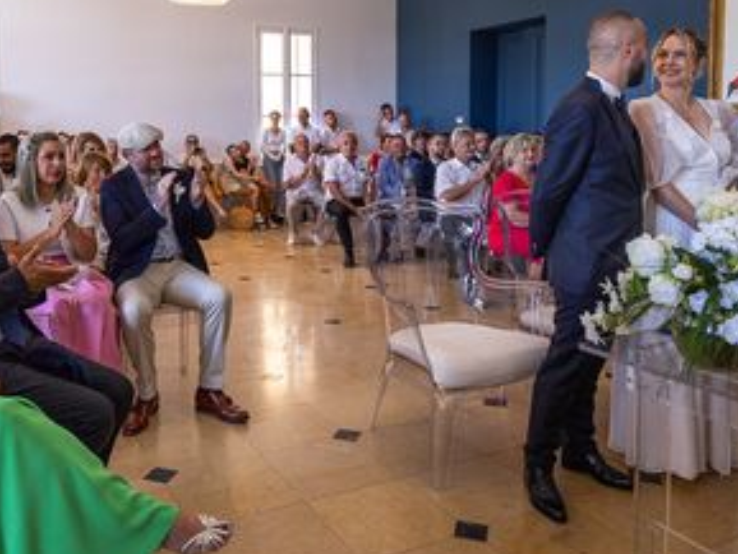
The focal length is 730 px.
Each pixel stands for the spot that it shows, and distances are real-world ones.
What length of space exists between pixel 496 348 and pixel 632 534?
0.69m

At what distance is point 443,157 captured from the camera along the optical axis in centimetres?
801

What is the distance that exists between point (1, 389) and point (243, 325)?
272 cm

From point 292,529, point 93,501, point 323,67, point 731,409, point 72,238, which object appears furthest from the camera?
point 323,67

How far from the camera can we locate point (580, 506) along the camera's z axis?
8.68ft

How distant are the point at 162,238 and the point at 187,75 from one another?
6555 mm

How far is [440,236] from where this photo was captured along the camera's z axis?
4.16 m

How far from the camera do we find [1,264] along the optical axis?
233 cm

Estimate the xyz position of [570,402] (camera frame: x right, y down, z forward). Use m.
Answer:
(0.67, 0.41, 2.66)

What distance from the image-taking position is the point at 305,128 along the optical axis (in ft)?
31.5

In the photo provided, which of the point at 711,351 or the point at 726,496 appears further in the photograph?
the point at 726,496

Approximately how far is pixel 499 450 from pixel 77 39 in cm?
759

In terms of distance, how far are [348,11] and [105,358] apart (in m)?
8.19

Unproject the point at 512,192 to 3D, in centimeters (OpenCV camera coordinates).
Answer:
(88, -56, 469)

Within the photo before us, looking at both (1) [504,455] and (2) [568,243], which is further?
(1) [504,455]

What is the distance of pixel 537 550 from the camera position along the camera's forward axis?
2395 millimetres

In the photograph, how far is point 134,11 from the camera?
8.67 metres

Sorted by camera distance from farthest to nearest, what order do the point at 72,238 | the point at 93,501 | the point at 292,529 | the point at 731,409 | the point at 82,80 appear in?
the point at 82,80 > the point at 72,238 > the point at 292,529 > the point at 731,409 > the point at 93,501

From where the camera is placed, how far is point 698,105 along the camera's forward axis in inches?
110

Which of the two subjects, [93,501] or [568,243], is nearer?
[93,501]

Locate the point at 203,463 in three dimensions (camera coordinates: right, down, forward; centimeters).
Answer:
(-65, 70, 288)

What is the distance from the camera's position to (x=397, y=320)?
4179 millimetres

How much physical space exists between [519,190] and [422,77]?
227 inches
